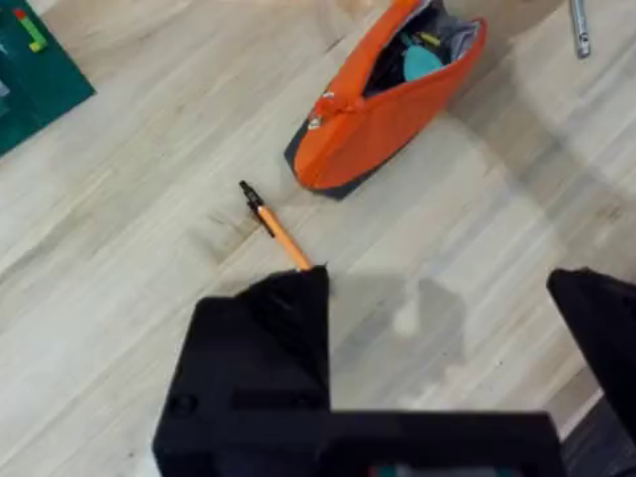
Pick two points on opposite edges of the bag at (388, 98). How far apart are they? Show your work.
Physical size ≈ 9.6 cm
Opposite edges: (344, 62), (423, 127)
Apparent size = sqrt((423 - 344)^2 + (127 - 62)^2) = 102 px
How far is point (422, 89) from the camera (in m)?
0.42
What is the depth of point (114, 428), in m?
0.45
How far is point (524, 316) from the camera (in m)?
0.48
